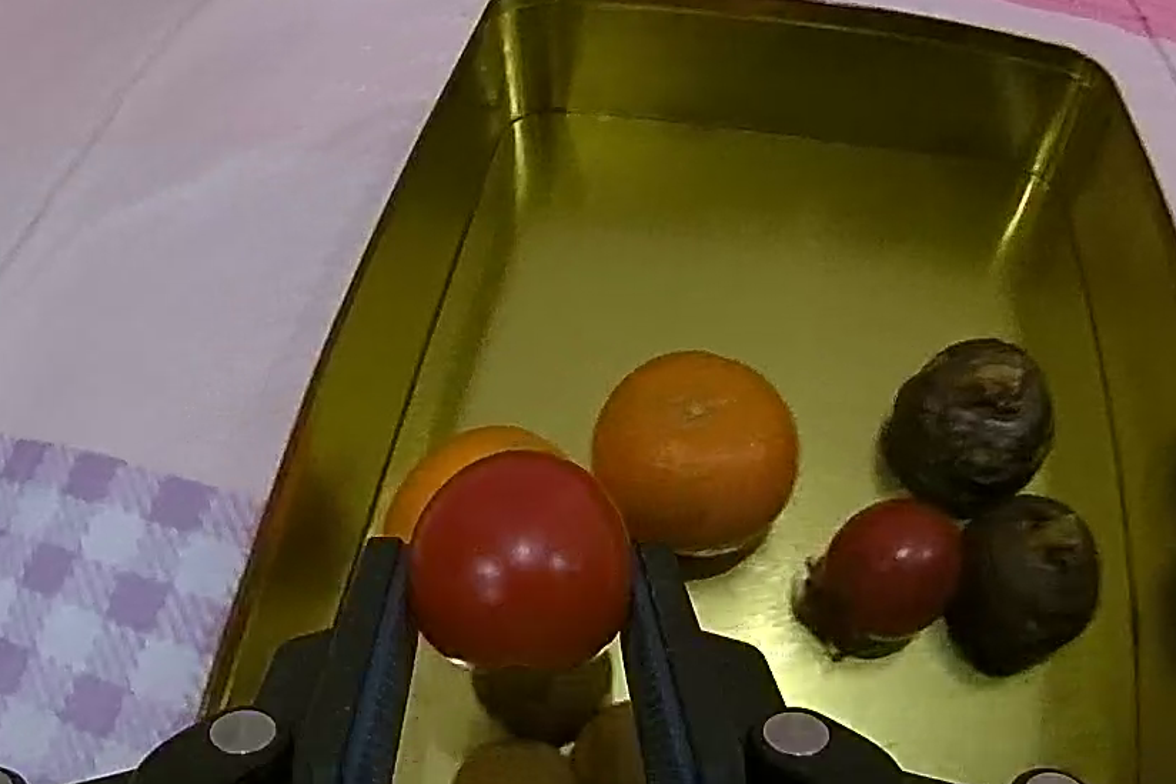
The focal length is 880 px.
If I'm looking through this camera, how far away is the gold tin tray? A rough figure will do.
Approximately 0.24 meters
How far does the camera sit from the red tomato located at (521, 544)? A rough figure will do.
Approximately 0.10 meters
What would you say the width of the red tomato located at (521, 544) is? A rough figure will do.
Approximately 0.03 meters
